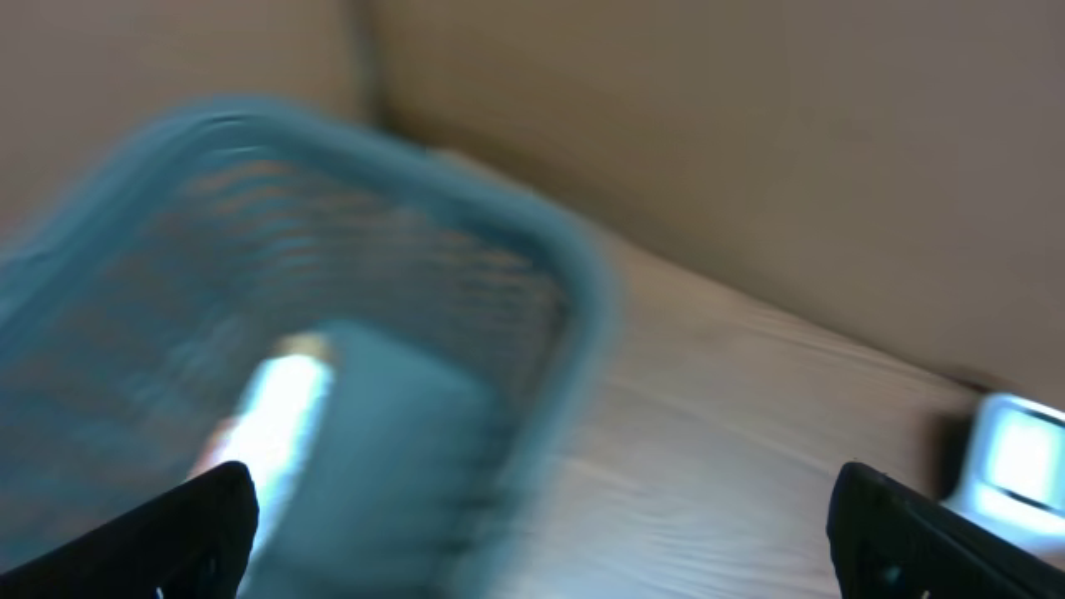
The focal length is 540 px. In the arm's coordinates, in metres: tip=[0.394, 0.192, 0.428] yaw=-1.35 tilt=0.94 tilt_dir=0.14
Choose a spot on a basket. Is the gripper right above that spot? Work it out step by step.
Basket: pixel (268, 225)
Spot straight below the gripper: (486, 549)
Offset right in the picture ≈ -0.181 m
Offset up in the picture ≈ 0.232 m
Picture right, in the arm's axes = (cos(yaw), sin(yaw)) = (cos(-1.35), sin(-1.35)) = (0.219, -0.976)
Picture up, in the arm's axes = (-sin(yaw), cos(yaw)) = (0.976, 0.219)
Move = offset right * picture right + offset up * picture up = -0.181 * (0.219, -0.976) + 0.232 * (0.976, 0.219) = (0.187, 0.227) m
Target = tip + move = (0.394, 0.192) + (0.187, 0.227) = (0.581, 0.419) m
Length of the move = sqrt(0.187^2 + 0.227^2) = 0.294 m
Lined up (within 0.02 m)? 0.294 >= 0.02, so no
